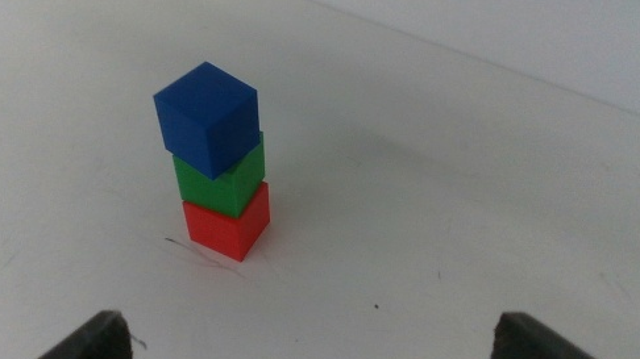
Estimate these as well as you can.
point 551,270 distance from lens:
0.500m
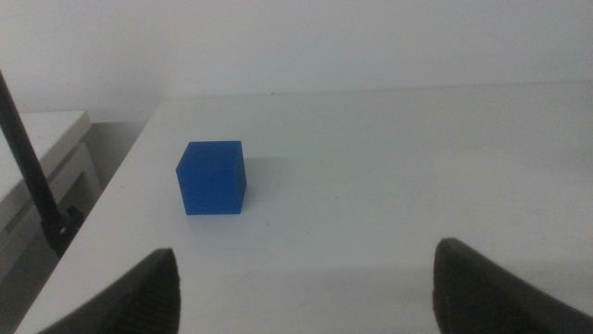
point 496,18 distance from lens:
0.575m
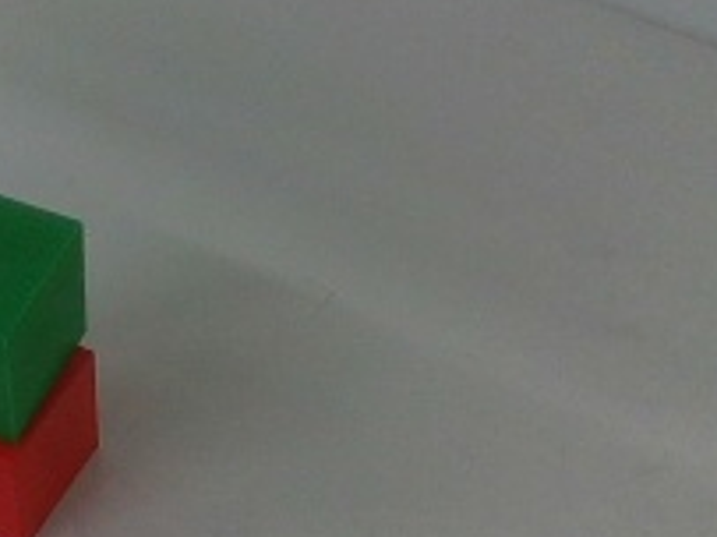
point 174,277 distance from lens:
0.583m
